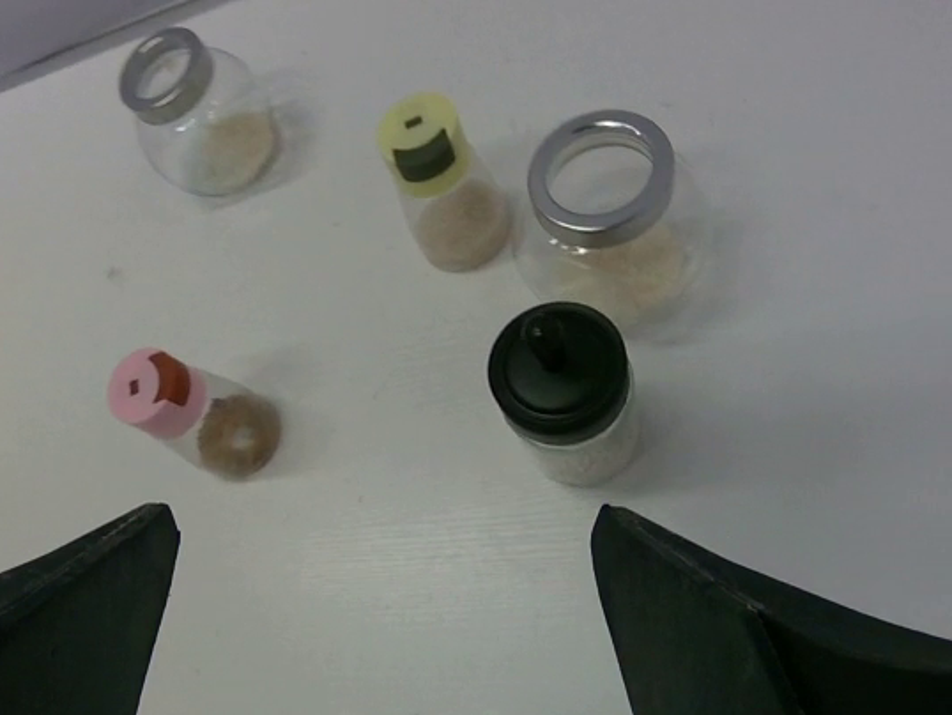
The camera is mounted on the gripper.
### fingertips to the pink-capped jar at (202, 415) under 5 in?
no

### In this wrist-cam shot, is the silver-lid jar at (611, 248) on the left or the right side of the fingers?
That's right.

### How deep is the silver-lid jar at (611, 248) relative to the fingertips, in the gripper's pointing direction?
Looks like 8.1 in.

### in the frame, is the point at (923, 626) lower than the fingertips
Yes.

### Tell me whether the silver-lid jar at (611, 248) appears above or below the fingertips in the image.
The silver-lid jar at (611, 248) appears above the fingertips in the image.

